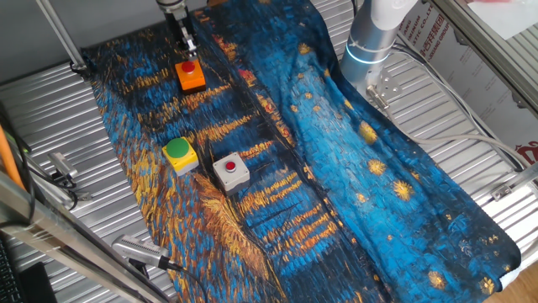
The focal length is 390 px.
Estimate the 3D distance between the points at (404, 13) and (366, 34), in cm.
10.5
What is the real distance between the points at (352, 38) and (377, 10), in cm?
14.5
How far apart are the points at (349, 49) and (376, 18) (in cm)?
16.0
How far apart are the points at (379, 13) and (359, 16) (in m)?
0.08
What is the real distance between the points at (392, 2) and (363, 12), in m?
0.09
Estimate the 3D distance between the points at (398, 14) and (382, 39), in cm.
8.5
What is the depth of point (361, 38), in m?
1.02
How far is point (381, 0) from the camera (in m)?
0.88
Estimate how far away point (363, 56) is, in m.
1.07
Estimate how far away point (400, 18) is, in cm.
95.1
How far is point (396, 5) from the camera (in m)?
0.90
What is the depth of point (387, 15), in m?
0.93
